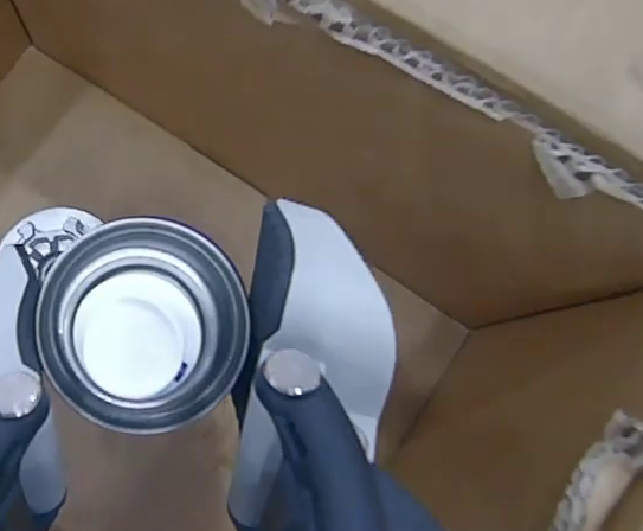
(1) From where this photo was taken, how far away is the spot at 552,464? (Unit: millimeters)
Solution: 183 millimeters
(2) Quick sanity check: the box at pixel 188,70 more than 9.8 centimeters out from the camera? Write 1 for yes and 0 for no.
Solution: 1
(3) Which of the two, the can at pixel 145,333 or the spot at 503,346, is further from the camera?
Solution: the spot at 503,346
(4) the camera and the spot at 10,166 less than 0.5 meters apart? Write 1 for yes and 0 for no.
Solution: 1
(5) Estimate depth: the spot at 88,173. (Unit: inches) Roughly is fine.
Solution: 11 inches
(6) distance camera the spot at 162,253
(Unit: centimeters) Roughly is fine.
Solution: 10 centimeters
